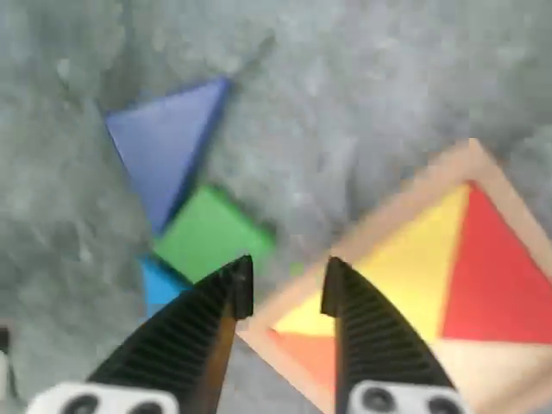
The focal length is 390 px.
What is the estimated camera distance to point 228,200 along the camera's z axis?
159mm

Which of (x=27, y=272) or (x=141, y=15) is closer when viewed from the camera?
(x=141, y=15)

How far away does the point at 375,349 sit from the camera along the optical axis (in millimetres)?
90

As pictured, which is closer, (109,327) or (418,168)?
(418,168)

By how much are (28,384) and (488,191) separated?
0.23 m

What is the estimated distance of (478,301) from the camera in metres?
0.16

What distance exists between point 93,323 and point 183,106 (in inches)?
4.41

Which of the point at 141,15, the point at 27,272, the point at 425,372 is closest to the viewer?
the point at 425,372

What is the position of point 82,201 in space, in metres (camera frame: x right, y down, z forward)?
(-0.080, -0.001, 0.167)

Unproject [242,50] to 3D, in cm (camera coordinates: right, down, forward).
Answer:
(-1.1, -5.6, 14.5)

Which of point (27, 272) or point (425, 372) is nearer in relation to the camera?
point (425, 372)

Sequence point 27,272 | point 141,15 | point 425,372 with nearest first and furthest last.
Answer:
1. point 425,372
2. point 141,15
3. point 27,272

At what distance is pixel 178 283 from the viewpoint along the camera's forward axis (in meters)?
0.16

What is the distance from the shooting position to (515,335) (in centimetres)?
16.3

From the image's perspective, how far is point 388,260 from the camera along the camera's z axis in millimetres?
158

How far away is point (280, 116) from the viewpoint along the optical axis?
0.15m

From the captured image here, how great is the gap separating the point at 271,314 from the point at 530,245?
107mm

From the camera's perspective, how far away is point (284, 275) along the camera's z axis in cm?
17.0

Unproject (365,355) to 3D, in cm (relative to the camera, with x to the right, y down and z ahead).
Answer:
(2.1, 3.4, 8.7)

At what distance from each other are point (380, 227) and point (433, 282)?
32 millimetres

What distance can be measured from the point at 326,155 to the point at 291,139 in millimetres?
15

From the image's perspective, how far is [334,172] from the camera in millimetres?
154

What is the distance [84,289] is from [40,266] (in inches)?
0.86
